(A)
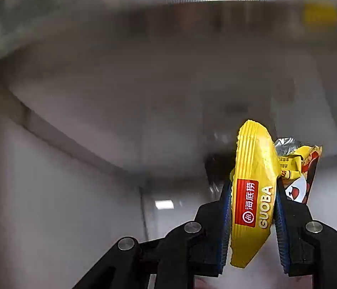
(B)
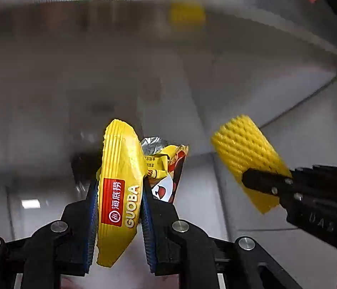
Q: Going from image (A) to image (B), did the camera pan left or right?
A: Right
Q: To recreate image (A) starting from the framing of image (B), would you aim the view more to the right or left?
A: Left
